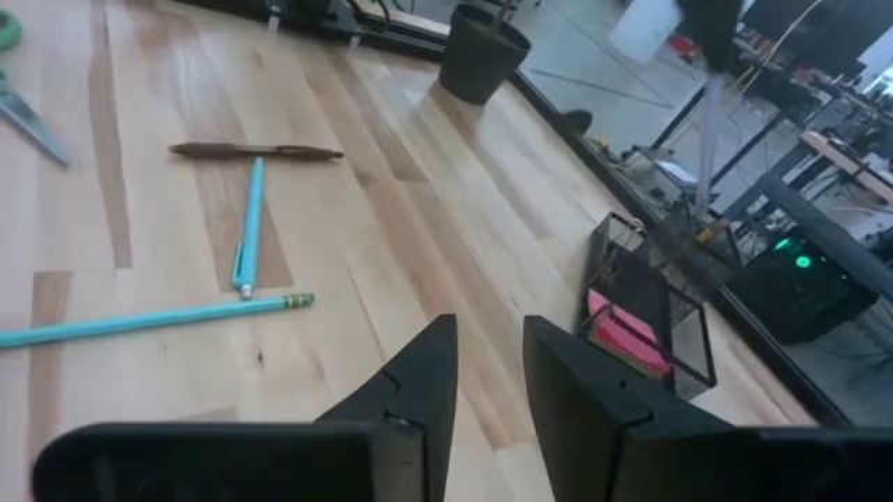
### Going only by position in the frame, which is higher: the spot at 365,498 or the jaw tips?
In the frame, the jaw tips appear higher than the spot at 365,498.

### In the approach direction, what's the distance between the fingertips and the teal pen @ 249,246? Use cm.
19.2 cm more.

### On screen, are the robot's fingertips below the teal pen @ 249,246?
Yes.

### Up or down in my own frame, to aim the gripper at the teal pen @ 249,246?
Go down.

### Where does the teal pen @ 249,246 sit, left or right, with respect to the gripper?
From what I can see, left.

